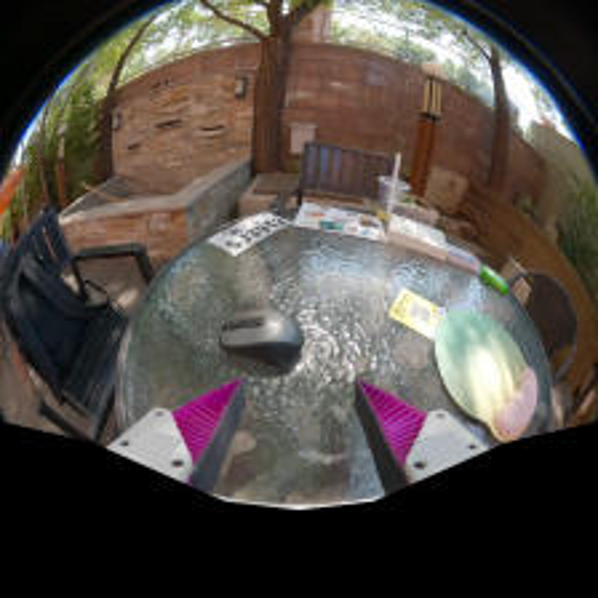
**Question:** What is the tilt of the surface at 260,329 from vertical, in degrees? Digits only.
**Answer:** 73

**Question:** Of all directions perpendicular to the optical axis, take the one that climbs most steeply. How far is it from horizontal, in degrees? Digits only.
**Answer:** 47

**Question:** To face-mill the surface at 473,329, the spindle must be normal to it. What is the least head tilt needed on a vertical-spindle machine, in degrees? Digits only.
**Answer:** 1

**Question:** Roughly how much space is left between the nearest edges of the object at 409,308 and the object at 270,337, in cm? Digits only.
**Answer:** 15

